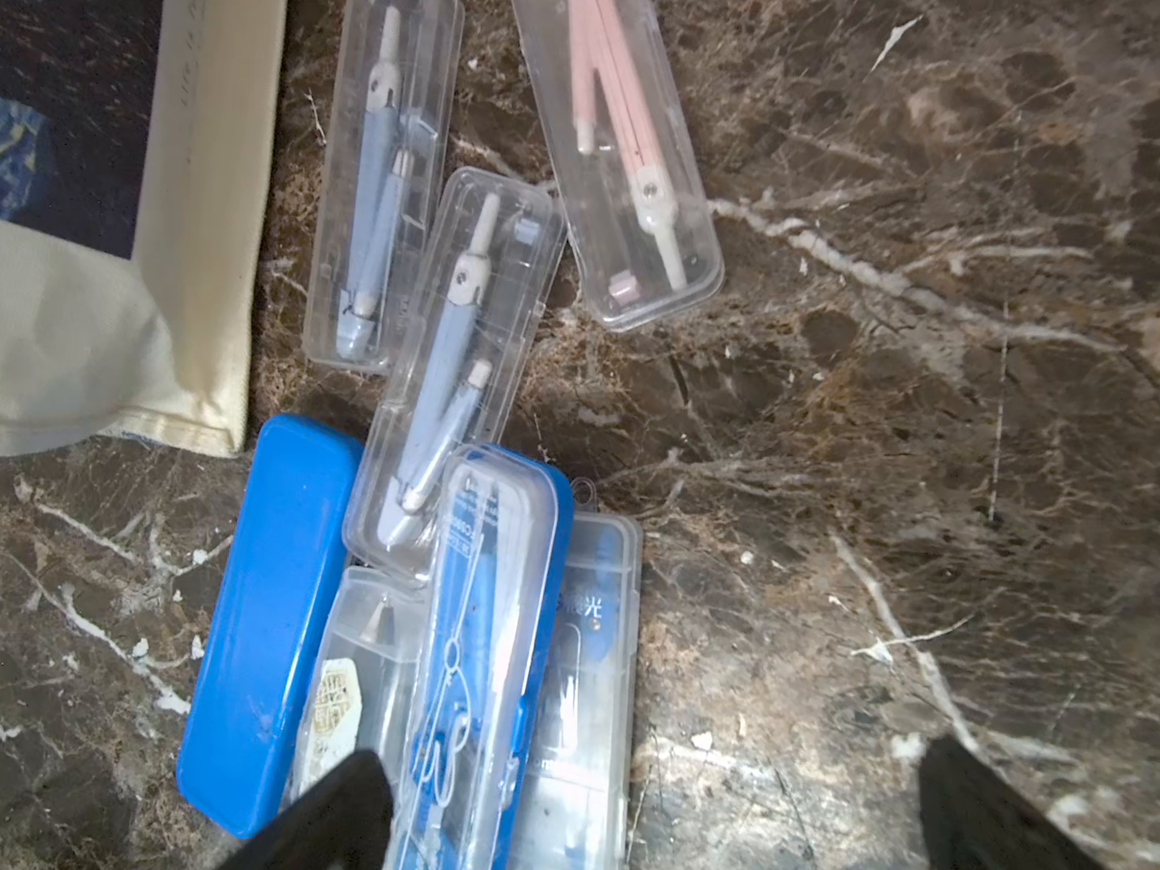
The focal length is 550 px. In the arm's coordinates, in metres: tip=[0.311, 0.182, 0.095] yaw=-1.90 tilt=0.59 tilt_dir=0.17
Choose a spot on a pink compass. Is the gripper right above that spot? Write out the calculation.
Pink compass: pixel (635, 124)
Spot straight below the gripper: (733, 645)
Gap right in the picture ≈ -0.031 m
Gap up in the picture ≈ 0.158 m
Picture right, in the arm's axes = (cos(yaw), sin(yaw)) = (cos(-1.90), sin(-1.90)) = (-0.323, -0.946)
Picture up, in the arm's axes = (-sin(yaw), cos(yaw)) = (0.946, -0.323)
Move = gap right * picture right + gap up * picture up = -0.031 * (-0.323, -0.946) + 0.158 * (0.946, -0.323) = (0.159, -0.022) m
New position = tip + move = (0.311, 0.182) + (0.159, -0.022) = (0.470, 0.160) m
Distance to move = sqrt(0.159^2 + (-0.022)^2) = 0.161 m
Lined up (within 0.02 m)? 0.161 >= 0.02, so no
